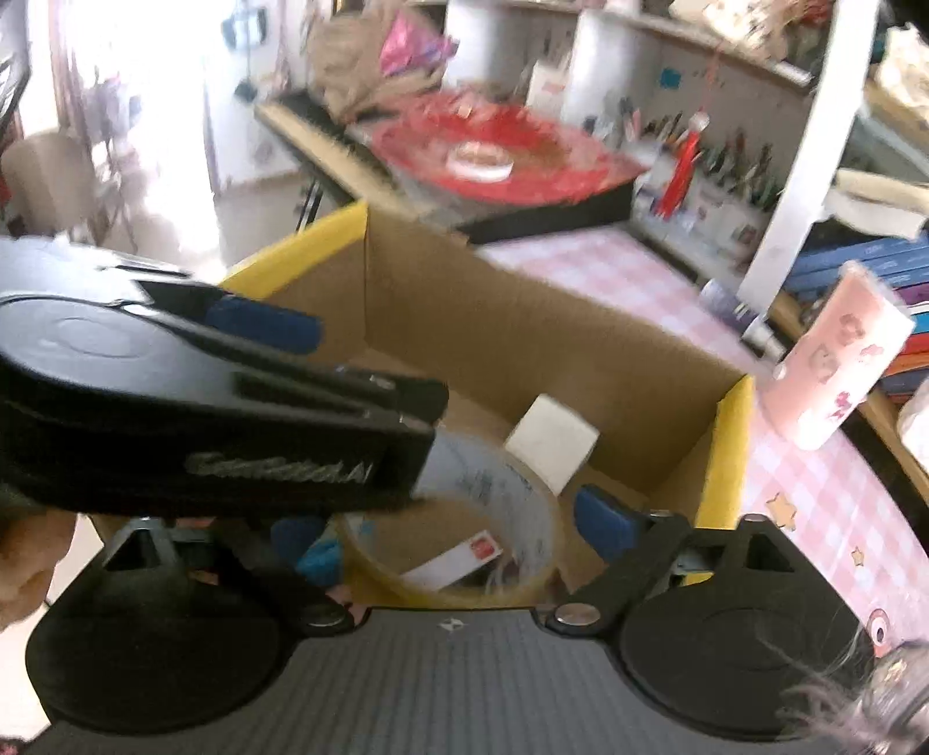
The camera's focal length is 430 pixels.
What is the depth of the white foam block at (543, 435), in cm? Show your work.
Physical span ≈ 4.2 cm
Edge pixels: (521, 419), (581, 465)
Span in pixels = √((581 − 521)² + (465 − 419)²) = 76 px
Depth = focal length × physical span / span in pixels = 430 × 4.2 / 76 = 23.8 cm
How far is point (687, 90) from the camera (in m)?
0.572
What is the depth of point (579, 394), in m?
0.238
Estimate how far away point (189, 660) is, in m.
0.040
